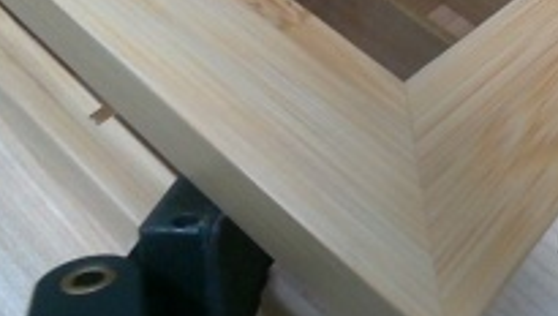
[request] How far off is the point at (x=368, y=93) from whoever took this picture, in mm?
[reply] I'd say 78 millimetres.
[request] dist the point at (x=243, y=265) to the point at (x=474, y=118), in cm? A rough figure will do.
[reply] Estimated: 4 centimetres.
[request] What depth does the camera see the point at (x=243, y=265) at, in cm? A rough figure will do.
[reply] I'd estimate 8 centimetres.
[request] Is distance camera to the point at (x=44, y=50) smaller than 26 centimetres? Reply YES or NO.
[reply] YES
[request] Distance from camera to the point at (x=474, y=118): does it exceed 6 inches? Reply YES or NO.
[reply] NO
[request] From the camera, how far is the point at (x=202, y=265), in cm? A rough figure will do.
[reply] I'd estimate 7 centimetres.
